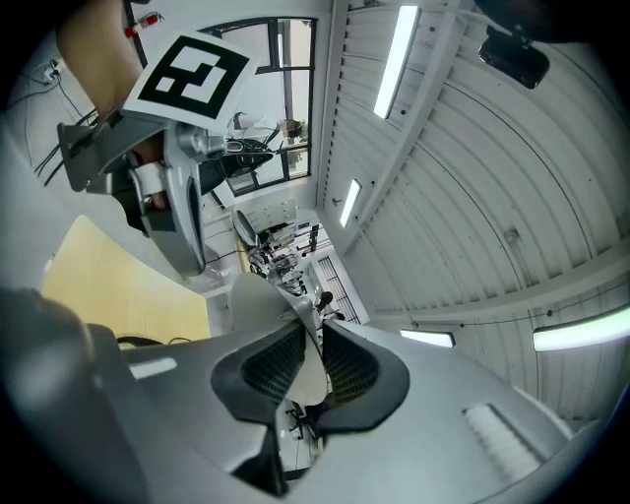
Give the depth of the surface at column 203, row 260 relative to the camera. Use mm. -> about 126 mm
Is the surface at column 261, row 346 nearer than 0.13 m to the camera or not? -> yes
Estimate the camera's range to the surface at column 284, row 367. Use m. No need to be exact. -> about 0.08 m
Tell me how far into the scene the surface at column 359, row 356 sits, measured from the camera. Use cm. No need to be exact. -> about 7 cm
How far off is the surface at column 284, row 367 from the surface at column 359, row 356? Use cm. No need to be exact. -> about 5 cm
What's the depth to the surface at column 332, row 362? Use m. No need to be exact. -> about 0.09 m
